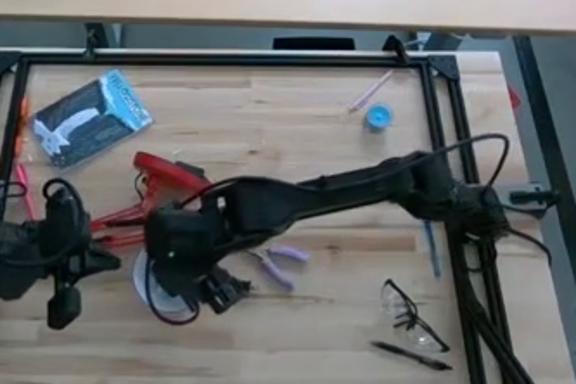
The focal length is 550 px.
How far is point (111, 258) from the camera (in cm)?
74.9
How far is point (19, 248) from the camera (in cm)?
57.6
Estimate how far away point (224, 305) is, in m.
0.772
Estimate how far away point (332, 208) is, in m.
0.663
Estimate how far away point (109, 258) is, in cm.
74.6
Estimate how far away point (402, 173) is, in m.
0.666
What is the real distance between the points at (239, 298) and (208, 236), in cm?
16.2
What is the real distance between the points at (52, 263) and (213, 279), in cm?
23.9
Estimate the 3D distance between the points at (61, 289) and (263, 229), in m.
0.252
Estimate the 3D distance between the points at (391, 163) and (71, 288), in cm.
41.5
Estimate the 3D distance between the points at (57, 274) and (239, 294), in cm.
25.9
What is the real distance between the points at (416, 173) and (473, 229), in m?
0.255
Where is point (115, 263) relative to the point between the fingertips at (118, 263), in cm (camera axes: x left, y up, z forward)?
0.3, 0.3, -1.2
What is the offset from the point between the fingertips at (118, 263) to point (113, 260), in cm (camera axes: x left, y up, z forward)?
0.5, 0.7, -1.1
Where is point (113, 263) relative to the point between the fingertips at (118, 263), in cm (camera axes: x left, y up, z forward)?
0.4, 0.3, -1.5
